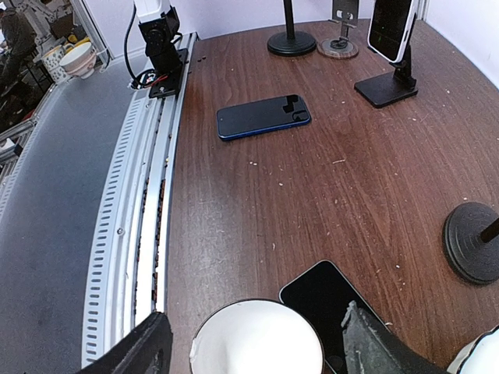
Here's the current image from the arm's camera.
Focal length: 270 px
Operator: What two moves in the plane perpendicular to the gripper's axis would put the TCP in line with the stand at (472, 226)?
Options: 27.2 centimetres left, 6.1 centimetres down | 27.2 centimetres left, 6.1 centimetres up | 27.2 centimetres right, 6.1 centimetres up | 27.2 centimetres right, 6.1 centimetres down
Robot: 27.2 centimetres right, 6.1 centimetres down
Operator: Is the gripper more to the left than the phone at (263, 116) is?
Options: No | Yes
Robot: Yes
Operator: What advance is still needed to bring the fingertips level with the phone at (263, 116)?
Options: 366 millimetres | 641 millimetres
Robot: 366 millimetres
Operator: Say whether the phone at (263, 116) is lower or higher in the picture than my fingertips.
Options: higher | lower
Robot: higher
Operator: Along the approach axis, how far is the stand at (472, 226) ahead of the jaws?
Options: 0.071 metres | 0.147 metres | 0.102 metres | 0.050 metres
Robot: 0.147 metres
